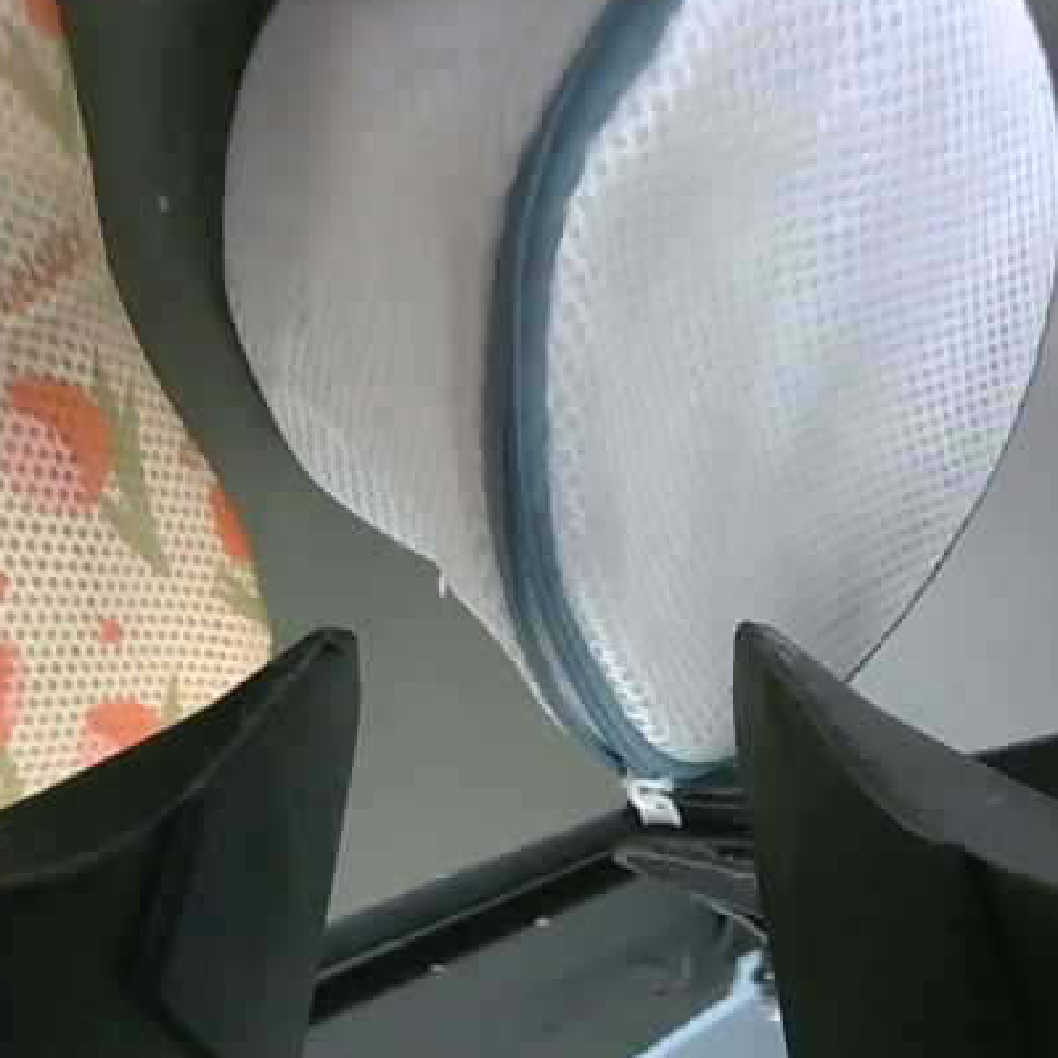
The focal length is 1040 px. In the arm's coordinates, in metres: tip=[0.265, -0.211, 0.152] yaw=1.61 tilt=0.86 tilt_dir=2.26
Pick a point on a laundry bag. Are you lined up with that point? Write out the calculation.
Laundry bag: at (646, 236)
Spot straight below the gripper: (211, 464)
Offset right in the image: about 0.028 m
Offset up in the image: about 0.054 m
Image right, in the arm's axes = (cos(yaw), sin(yaw)) = (cos(1.61), sin(1.61)) = (-0.039, 0.999)
Image up, in the arm's axes = (-sin(yaw), cos(yaw)) = (-0.999, -0.039)
Move = offset right * image right + offset up * image up = 0.028 * (-0.039, 0.999) + 0.054 * (-0.999, -0.039) = (-0.055, 0.026) m
Goal = tip + move = (0.265, -0.211) + (-0.055, 0.026) = (0.210, -0.185) m
Length of the move = sqrt((-0.055)^2 + 0.026^2) = 0.061 m
Lined up (within 0.02 m)? 0.061 >= 0.02, so no
